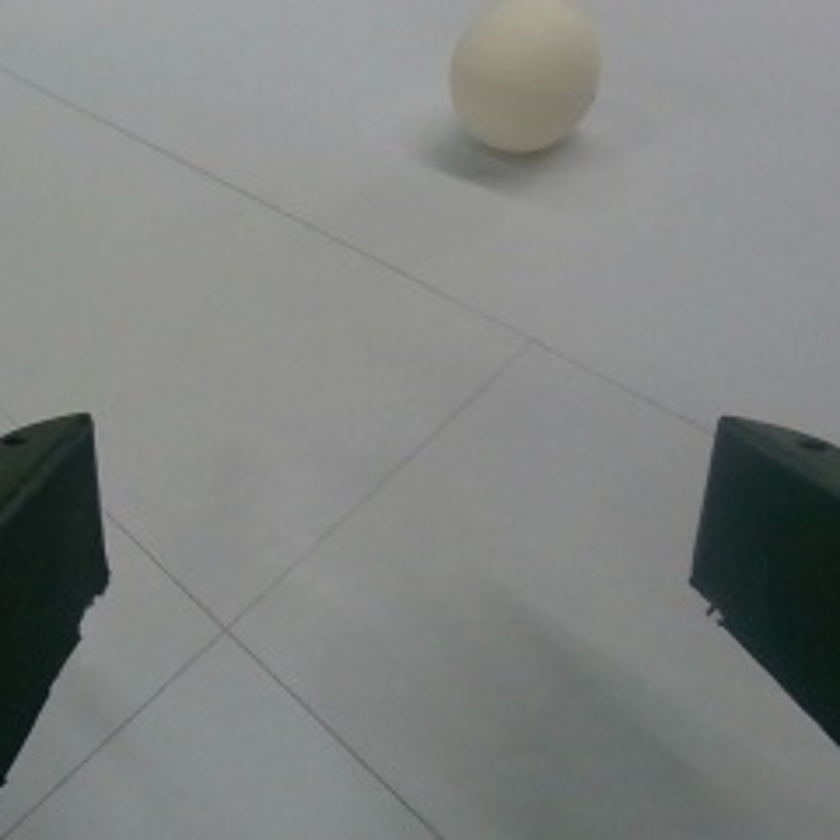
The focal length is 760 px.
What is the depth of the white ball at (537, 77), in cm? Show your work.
Real size ≈ 3.8 cm
Endpoints: (449, 77), (596, 77)
Size in pixels = 596 - 449 = 147 px
Depth = focal length · real size / size in pixels = 760 · 3.8 / 147 = 19.6 cm
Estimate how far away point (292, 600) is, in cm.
13.7
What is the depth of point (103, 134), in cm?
25.0
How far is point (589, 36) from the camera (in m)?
0.19
